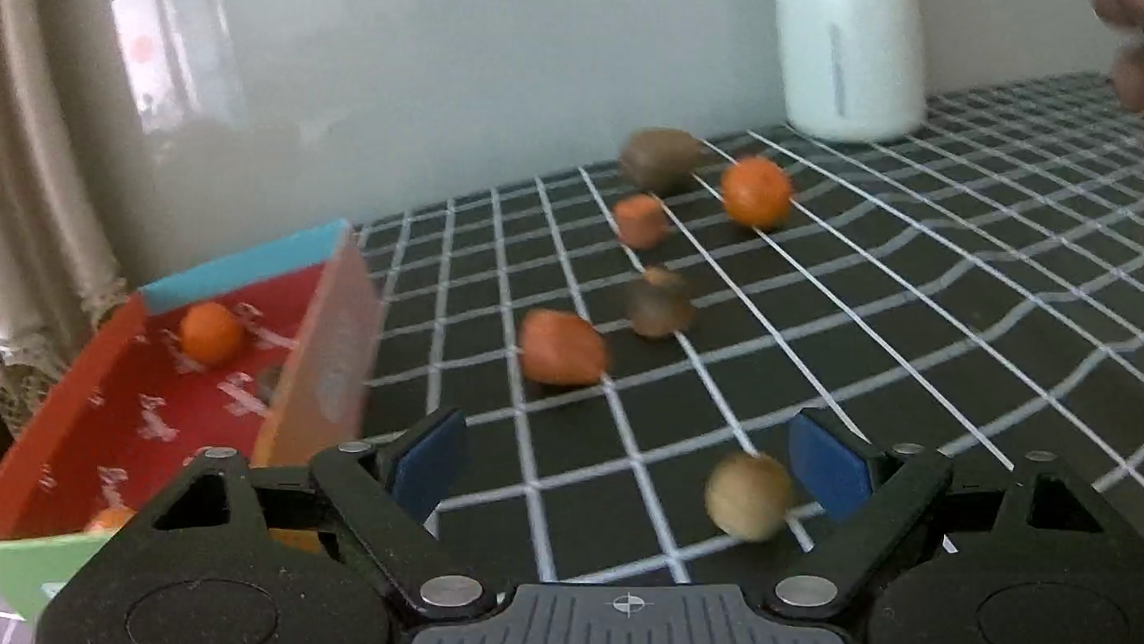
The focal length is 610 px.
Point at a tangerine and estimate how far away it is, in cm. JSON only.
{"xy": [753, 184], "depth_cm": 34.7}
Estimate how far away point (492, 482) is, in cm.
21.1
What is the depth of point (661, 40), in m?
0.529
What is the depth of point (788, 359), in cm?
25.0
